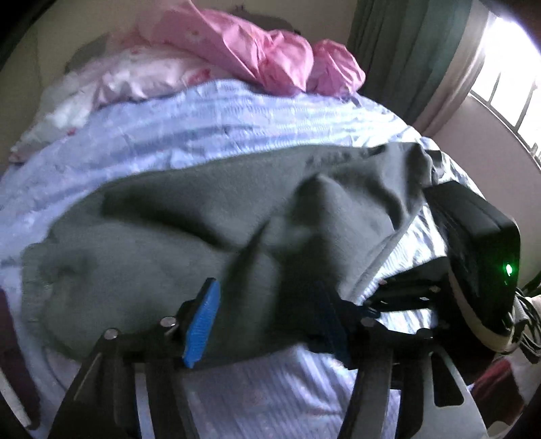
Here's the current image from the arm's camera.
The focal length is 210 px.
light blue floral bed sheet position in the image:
<236, 114>
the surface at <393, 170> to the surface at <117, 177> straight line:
47.6 cm
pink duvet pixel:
<270, 57>
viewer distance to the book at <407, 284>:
not in view
